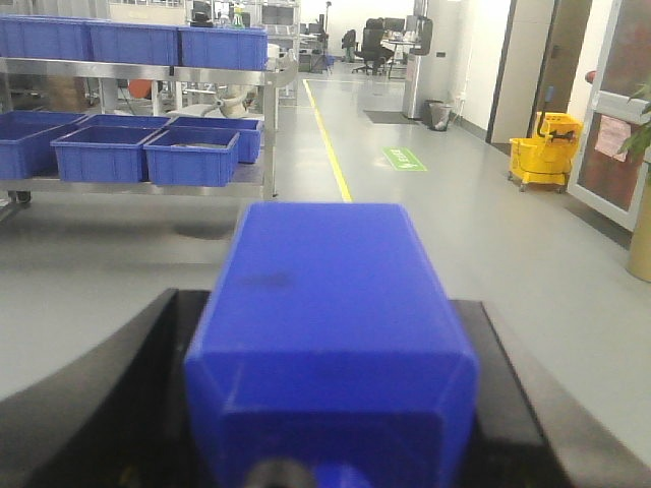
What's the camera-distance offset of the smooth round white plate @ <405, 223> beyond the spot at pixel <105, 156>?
This photo doesn't show any smooth round white plate.

Point to a grey floor, then give the depth in feet.
<457, 233>, 9.0ft

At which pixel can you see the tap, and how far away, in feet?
I can't answer that: there isn't a tap in the photo.

Estimate the distance from the camera to the spot at pixel <187, 49>.
about 6.7ft

